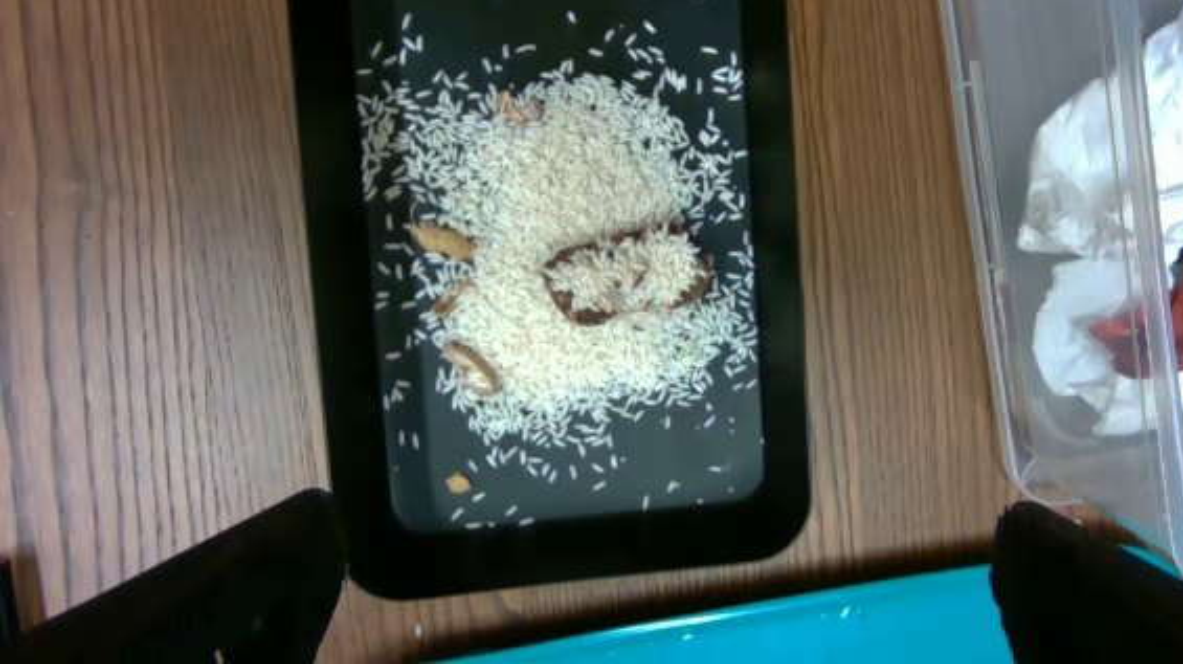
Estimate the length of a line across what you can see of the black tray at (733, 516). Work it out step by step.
Actual size ≈ 20.8 cm
Opposite edges: (312, 256), (793, 228)
Size in the image = √((793 − 312)² + (256 − 228)²) = 482 px
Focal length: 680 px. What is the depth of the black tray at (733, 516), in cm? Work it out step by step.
Distance = focal length × actual size / size in the image = 680 × 20.8 / 482 = 29.3 cm
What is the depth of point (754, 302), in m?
0.310
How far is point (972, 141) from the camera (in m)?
0.320
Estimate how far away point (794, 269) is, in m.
0.311
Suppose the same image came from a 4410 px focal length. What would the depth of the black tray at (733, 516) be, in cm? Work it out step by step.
Distance = focal length × actual size / size in the image = 4410 × 20.8 / 482 = 190.3 cm
